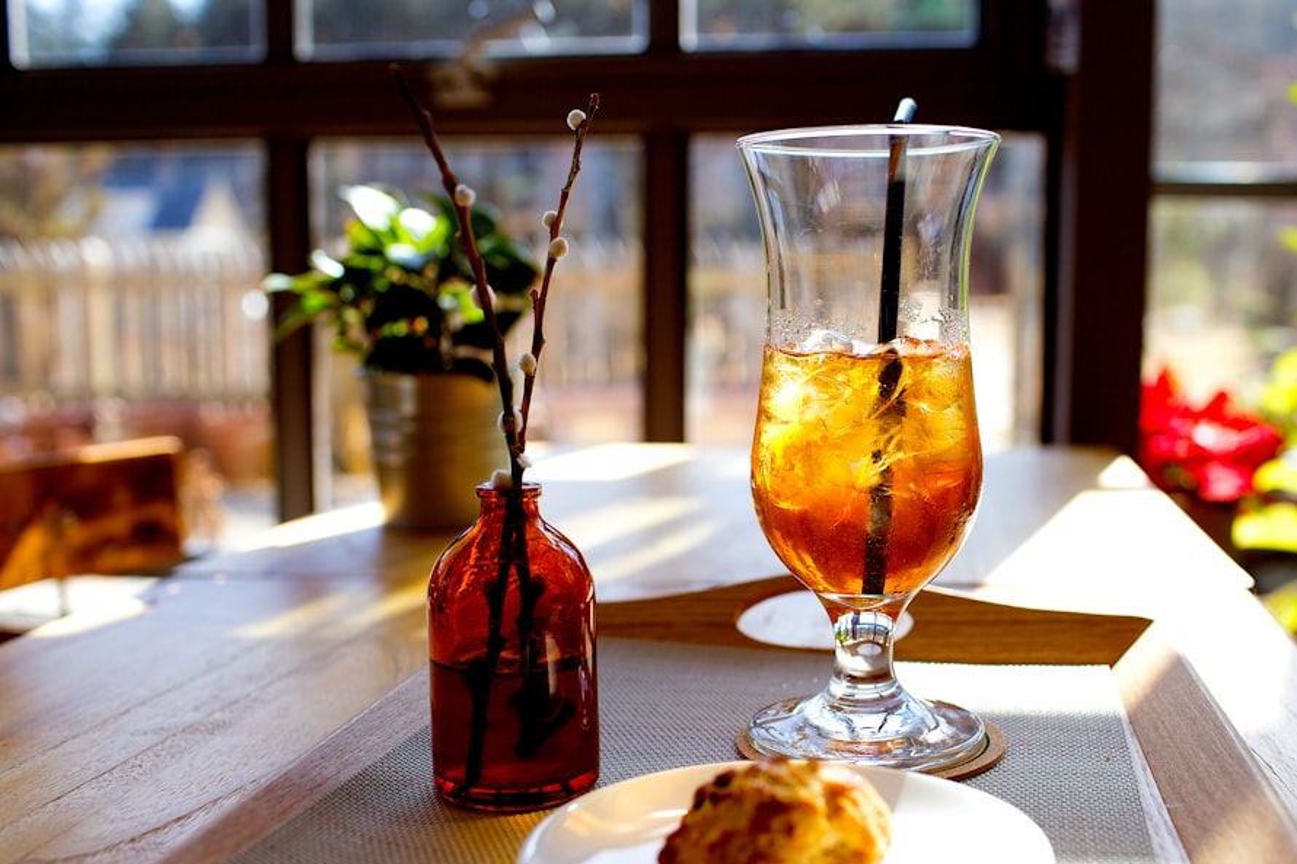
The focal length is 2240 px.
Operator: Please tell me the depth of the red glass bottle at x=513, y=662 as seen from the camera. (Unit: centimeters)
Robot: 66.7 cm
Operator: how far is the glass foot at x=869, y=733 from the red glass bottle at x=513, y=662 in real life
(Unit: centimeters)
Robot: 12.4 cm
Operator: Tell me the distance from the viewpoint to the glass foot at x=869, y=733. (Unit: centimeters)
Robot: 72.0 cm
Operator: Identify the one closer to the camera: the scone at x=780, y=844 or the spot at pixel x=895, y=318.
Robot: the scone at x=780, y=844
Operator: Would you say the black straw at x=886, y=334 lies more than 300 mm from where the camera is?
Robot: yes
